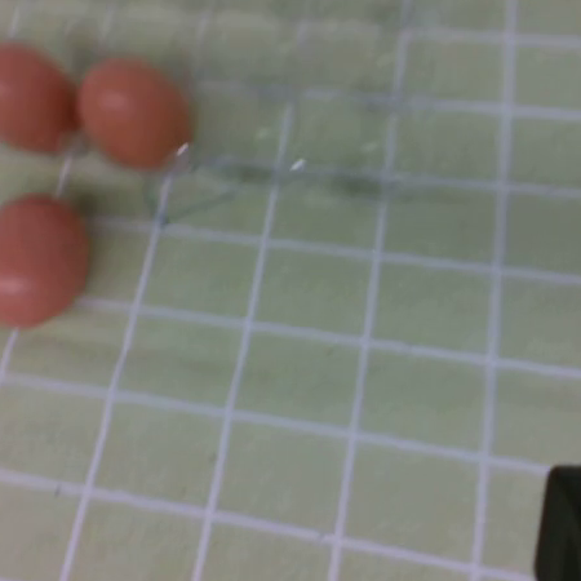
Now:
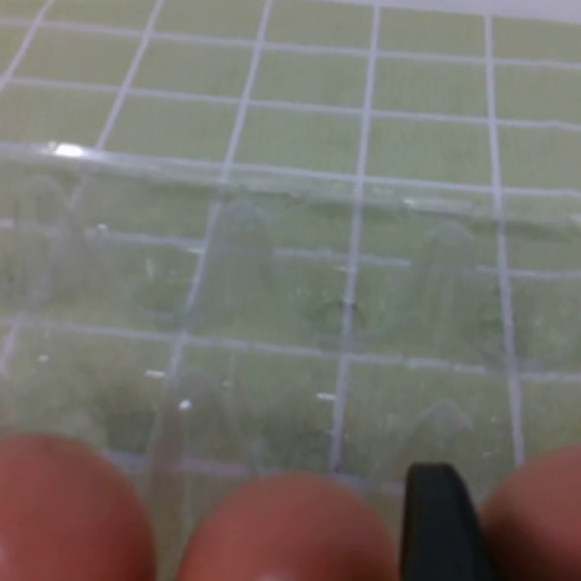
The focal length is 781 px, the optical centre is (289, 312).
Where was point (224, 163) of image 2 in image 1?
out of view
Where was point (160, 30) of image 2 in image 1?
out of view
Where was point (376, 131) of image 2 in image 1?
out of view
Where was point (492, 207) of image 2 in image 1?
out of view
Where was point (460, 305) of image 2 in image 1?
out of view
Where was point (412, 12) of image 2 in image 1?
out of view
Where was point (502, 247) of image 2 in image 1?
out of view
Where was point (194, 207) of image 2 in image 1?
out of view
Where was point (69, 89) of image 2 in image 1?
out of view
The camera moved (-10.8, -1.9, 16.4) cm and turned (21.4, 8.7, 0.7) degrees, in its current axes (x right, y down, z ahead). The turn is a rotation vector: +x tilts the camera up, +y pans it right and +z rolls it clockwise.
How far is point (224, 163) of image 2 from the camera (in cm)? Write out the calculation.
Match in image 1: out of view, so can't triangulate
Estimated depth ≈ 30.0 cm
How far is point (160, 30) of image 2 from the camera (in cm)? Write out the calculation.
Match in image 1: out of view, so can't triangulate
Estimated depth ≈ 36.3 cm
